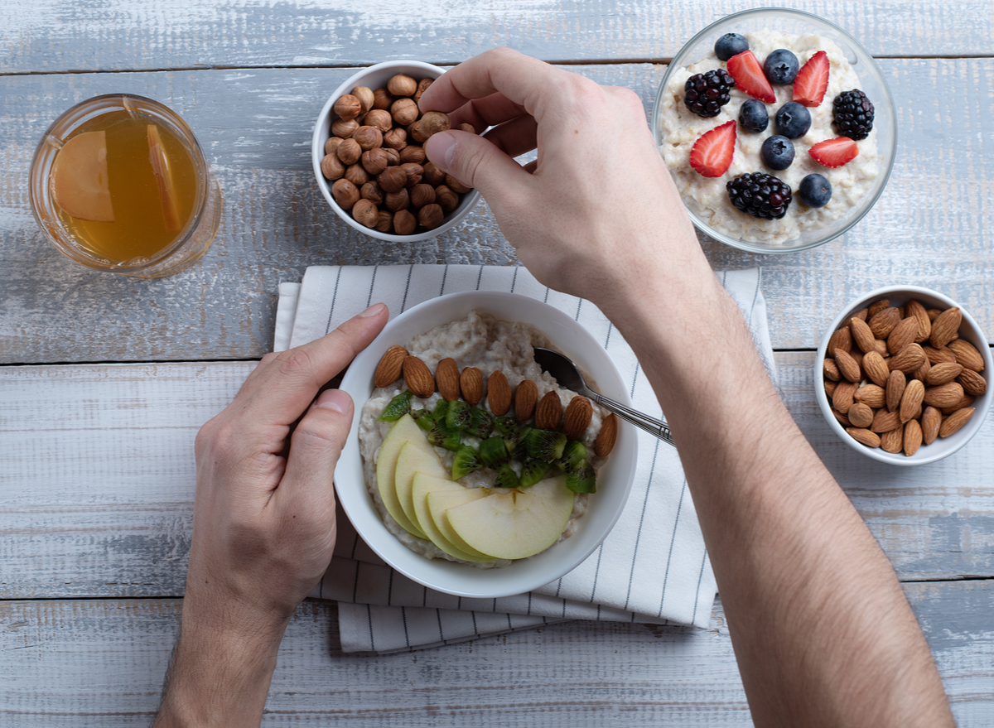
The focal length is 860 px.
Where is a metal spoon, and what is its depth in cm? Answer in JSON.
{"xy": [581, 387], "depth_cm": 47.2}
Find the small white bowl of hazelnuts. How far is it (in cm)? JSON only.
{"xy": [387, 156], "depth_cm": 47.6}
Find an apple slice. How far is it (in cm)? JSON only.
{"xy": [515, 519], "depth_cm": 45.4}
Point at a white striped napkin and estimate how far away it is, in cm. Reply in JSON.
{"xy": [600, 583], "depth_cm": 49.9}
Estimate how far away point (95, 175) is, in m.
0.477
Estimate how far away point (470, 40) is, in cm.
52.5
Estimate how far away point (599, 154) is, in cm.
38.7
